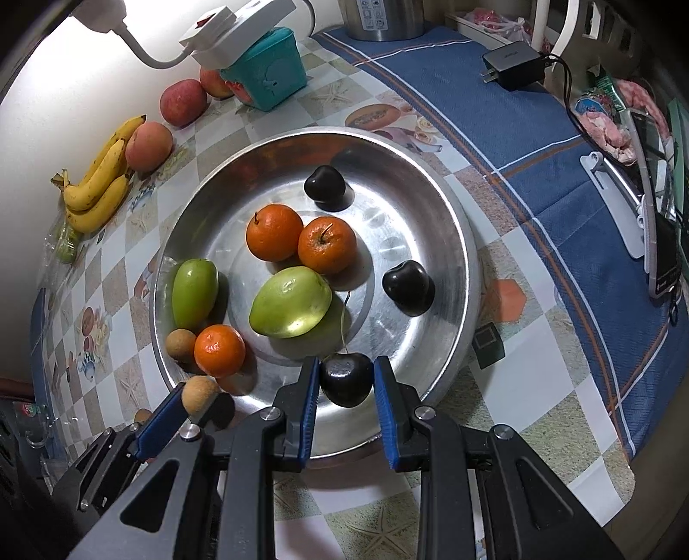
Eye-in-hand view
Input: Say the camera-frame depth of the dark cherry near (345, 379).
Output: 11.6 centimetres
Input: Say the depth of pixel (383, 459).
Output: 14.5 centimetres
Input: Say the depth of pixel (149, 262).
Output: 22.5 centimetres
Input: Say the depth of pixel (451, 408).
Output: 14.4 centimetres
